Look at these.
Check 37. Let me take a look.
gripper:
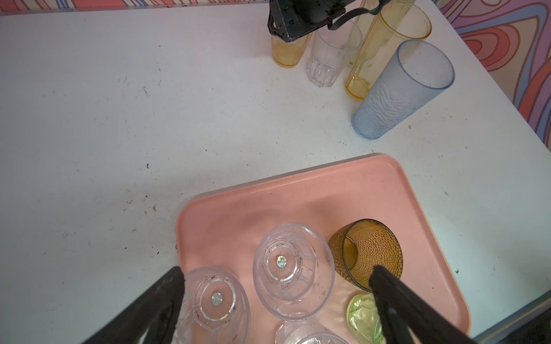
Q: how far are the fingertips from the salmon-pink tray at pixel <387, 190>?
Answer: 12.3 inches
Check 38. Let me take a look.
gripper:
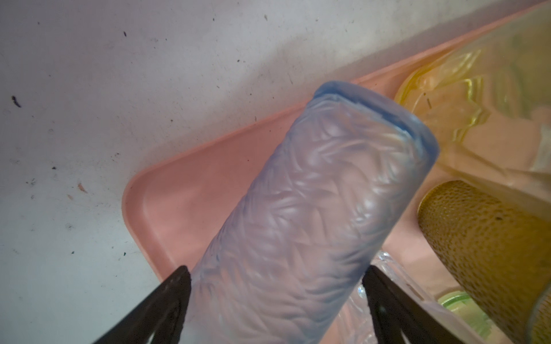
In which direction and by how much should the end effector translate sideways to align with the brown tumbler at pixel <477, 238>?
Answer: right by 4.1 inches
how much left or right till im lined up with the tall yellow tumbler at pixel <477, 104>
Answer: right by 5.4 inches
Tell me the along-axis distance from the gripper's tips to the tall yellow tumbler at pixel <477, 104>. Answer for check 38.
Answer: 2.8 inches
